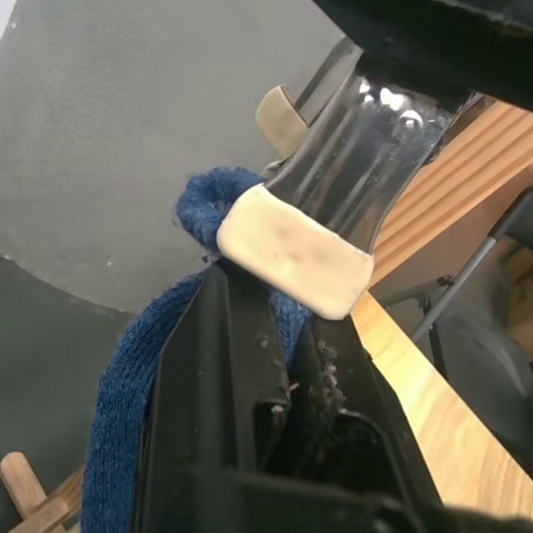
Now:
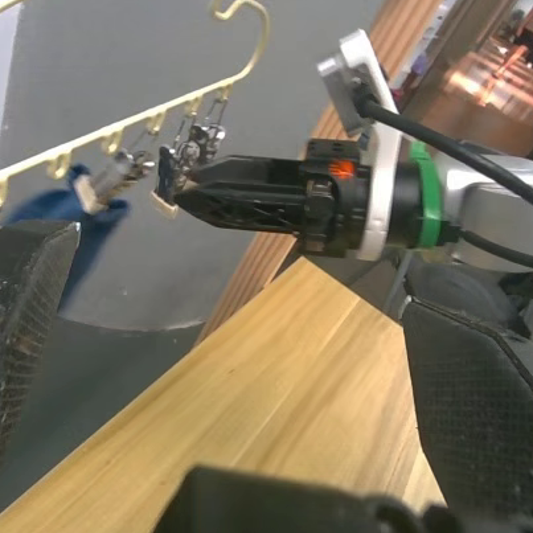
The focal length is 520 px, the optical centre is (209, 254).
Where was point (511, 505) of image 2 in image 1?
on the gripper
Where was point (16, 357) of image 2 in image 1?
on the gripper
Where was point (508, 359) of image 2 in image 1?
on the gripper
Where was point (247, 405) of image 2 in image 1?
hidden
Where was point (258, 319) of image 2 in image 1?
hidden
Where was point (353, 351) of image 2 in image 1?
hidden
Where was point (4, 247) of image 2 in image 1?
on the gripper
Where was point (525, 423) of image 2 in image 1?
on the gripper
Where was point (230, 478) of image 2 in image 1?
on the gripper
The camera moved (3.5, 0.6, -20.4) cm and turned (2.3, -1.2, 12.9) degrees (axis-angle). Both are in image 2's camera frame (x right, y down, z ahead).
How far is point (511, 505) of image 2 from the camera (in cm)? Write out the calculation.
In image 1: it moves with the camera, so can't triangulate
Depth: about 6.7 cm
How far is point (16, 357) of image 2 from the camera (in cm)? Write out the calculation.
In image 1: it moves with the camera, so can't triangulate
Depth: about 6.7 cm
